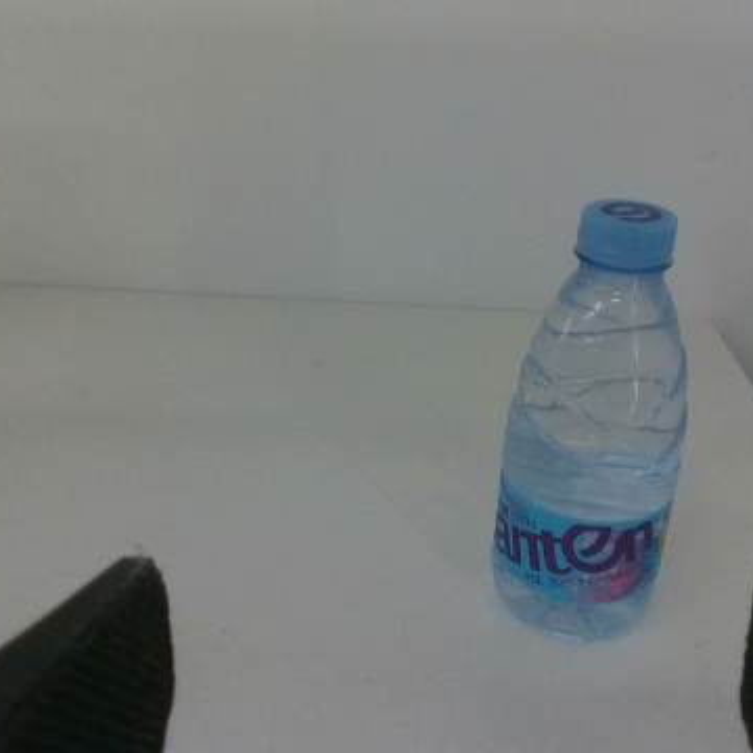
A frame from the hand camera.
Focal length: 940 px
- The bottle at (599, 415) to the blue cap at (626, 231), how far? Answer in a sentence.
- From the bottle at (599, 415) to the blue cap at (626, 231) it is 0.065m.
- Can the hand, opened 0.046m, get around the bottle at (599, 415)?
- no
- Say the depth of the bottle at (599, 415). Answer in a sentence.
- Relative to the camera, the bottle at (599, 415) sits at a depth of 0.328m.
- Quick check: width of the blue cap at (626, 231)? Answer in a sentence.
- A grasp on the blue cap at (626, 231) requires a jaw opening of about 0.030m.
- Depth to the blue cap at (626, 231), please. Answer in a sentence.
- The camera depth at the blue cap at (626, 231) is 0.305m.
